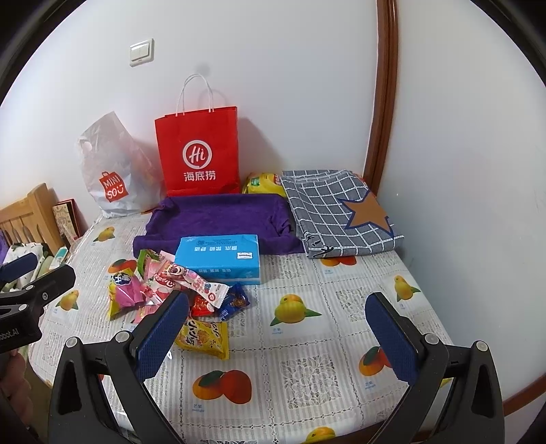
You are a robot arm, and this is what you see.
From the viewpoint of this photo, pixel (220, 59) is 0.45 m away.
The estimated distance from pixel (200, 258) to pixel (287, 301) is 0.17 m.
Compared with the yellow packet at pixel (202, 337), pixel (378, 249) is farther from the lens by 0.21 m.
Of pixel (110, 255) and pixel (216, 365), the camera is closer to pixel (216, 365).
Pixel (110, 255) and pixel (220, 59) are 0.62 m apart.
